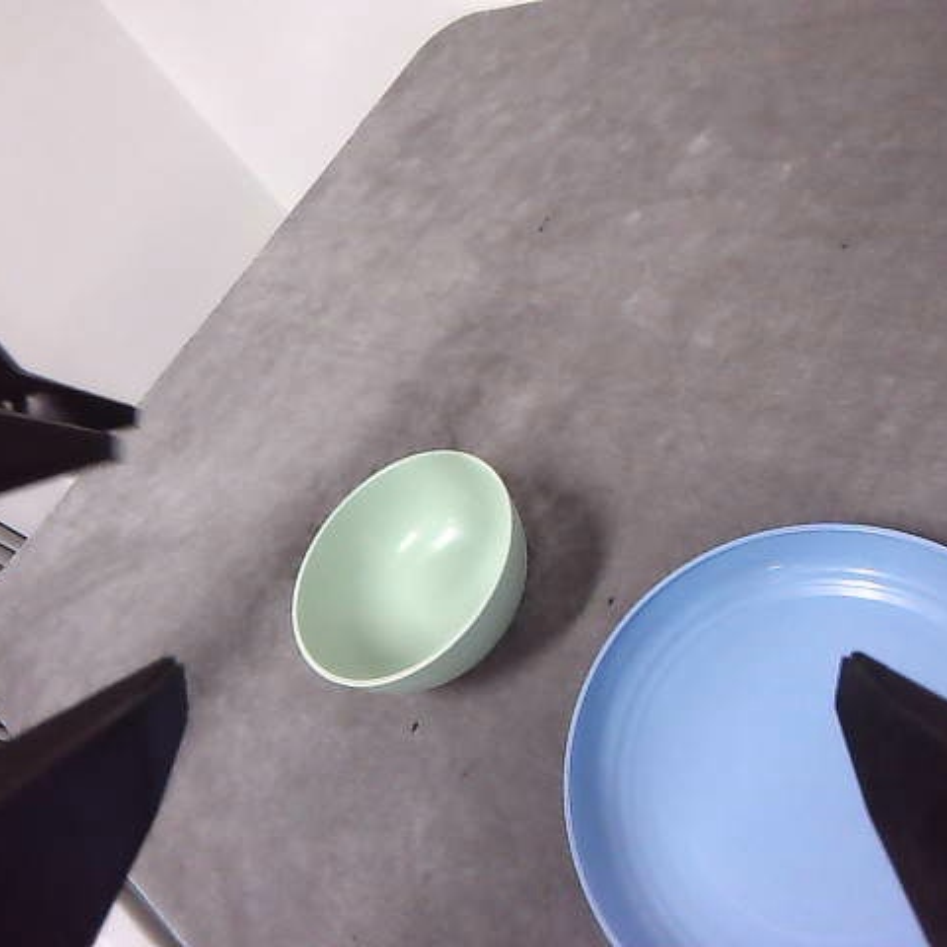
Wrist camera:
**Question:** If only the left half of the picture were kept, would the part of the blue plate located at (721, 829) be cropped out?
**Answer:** Yes

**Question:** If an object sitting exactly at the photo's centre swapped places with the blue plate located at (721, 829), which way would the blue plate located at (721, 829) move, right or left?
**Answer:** Left

